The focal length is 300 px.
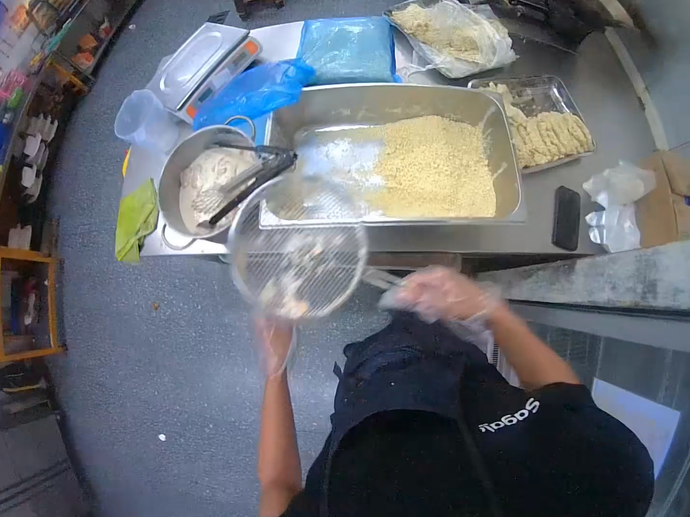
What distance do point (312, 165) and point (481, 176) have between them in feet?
1.299

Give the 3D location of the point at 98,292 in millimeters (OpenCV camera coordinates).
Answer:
(-1456, 186, 1288)

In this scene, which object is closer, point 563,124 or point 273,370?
point 273,370

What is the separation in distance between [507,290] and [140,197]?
1.257 m

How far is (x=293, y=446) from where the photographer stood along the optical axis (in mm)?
419

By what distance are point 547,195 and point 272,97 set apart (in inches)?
27.73

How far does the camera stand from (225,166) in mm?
597

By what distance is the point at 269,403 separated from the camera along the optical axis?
1.482ft

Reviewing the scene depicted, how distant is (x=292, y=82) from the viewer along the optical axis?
0.544 metres

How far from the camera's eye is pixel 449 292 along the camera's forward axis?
1.194 feet

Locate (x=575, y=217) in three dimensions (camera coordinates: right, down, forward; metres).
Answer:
(0.598, -0.113, 0.596)

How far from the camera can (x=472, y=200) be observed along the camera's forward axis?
593 mm

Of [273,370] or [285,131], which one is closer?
[273,370]

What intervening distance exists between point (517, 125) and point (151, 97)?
36.83 inches

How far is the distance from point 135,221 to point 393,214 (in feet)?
2.261

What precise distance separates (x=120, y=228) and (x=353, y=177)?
0.664 m

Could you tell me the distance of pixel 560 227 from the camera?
615mm

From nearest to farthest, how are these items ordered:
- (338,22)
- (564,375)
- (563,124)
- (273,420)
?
(564,375)
(273,420)
(563,124)
(338,22)

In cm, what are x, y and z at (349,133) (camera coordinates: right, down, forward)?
(1.0, -30.4, 67.9)

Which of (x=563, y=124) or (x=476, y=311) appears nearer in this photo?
(x=476, y=311)

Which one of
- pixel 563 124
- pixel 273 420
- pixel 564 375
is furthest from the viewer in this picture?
pixel 563 124

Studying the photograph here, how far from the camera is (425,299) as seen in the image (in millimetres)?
380

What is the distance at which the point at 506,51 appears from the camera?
22.78 inches
